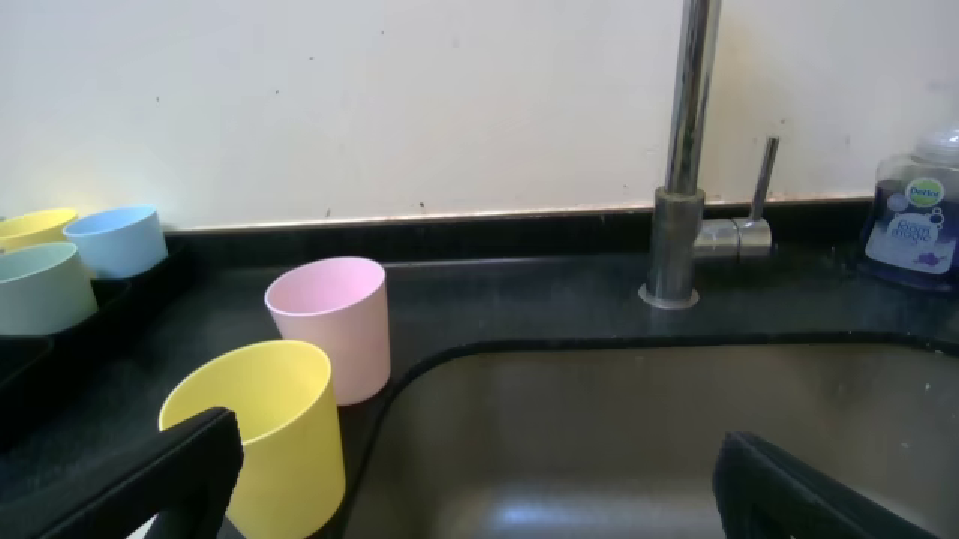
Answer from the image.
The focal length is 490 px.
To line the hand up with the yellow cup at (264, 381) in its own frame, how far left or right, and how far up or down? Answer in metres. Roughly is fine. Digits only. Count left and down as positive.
(0.12, 0.10)
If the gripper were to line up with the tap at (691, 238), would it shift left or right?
right
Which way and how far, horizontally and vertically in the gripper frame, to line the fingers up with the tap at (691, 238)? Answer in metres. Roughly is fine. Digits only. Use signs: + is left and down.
(-0.16, 0.08)
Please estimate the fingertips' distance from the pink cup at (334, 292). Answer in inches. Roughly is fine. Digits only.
11
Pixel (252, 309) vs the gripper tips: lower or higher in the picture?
higher
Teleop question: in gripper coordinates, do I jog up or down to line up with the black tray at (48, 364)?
down
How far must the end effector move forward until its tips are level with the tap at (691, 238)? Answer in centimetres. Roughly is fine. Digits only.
28
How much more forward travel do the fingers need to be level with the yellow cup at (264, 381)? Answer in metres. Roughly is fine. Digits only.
0.14
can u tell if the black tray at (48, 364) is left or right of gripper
left
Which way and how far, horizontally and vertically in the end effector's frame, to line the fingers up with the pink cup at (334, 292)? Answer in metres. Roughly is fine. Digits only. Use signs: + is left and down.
(0.11, 0.10)
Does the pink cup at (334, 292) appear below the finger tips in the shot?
no
